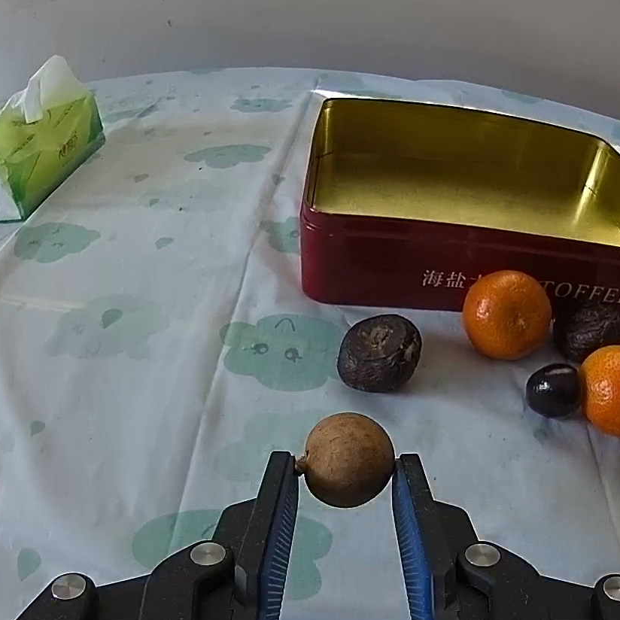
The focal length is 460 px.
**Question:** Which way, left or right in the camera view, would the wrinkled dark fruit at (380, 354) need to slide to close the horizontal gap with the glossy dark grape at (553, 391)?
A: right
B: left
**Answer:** A

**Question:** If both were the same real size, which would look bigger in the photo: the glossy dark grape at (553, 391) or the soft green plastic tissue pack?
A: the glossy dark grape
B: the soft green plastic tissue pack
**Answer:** A

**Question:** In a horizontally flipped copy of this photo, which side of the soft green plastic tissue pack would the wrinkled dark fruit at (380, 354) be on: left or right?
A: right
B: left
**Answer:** B

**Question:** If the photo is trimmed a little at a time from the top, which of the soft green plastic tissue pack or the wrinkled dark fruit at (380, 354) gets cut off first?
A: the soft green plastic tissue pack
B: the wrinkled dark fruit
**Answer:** A

